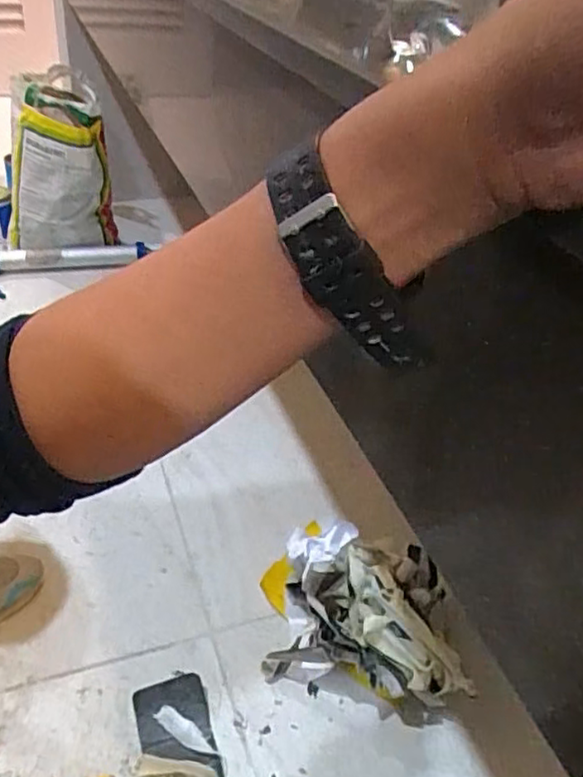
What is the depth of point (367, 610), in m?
0.845
